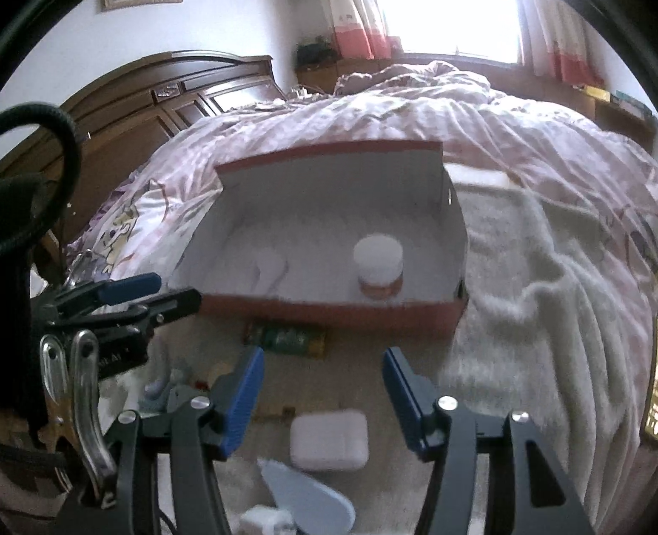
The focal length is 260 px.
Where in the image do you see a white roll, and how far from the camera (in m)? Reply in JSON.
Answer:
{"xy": [269, 271], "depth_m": 0.273}

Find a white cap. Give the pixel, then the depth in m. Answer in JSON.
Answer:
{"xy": [379, 267], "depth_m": 0.195}

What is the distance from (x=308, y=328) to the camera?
212 millimetres

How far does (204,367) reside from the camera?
0.718 feet

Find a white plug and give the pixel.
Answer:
[264,526]

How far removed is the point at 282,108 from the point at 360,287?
937 millimetres

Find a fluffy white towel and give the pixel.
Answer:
(545,313)

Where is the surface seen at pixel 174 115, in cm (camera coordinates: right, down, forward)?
(-69.8, -71.5, 89.7)

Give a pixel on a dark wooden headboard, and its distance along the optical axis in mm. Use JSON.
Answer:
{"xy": [162, 101], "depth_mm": 875}

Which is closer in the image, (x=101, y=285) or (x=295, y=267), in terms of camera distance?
(x=101, y=285)

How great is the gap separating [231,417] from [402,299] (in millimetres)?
179

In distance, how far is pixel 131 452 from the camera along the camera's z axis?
0.04 meters

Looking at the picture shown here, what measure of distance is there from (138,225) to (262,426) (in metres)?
0.49

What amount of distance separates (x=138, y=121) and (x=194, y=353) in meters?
1.12

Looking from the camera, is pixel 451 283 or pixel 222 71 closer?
pixel 451 283

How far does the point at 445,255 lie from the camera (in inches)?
9.35

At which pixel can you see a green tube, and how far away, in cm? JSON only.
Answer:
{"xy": [290, 339], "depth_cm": 21.1}

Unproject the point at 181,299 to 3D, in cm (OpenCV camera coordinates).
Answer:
(-9.5, 1.9, 14.8)

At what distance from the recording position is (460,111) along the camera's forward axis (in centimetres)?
44.3

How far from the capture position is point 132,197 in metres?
0.49

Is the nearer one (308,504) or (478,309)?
(308,504)

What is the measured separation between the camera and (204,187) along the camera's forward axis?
1.756 ft

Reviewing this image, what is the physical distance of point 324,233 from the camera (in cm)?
29.4
